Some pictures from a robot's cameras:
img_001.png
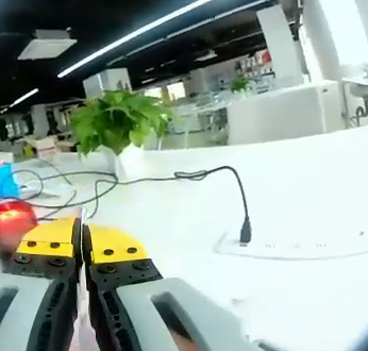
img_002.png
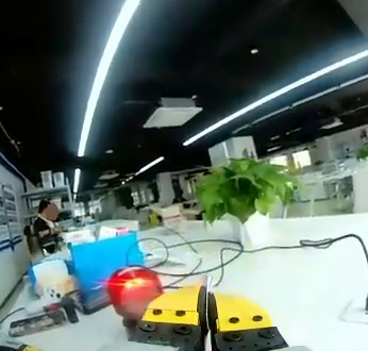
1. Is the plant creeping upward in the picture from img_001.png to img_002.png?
no
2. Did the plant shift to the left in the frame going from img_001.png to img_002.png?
no
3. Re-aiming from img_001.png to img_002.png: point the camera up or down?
up
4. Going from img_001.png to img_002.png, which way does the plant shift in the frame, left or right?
right
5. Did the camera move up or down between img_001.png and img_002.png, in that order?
up
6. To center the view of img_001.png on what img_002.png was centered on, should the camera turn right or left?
left
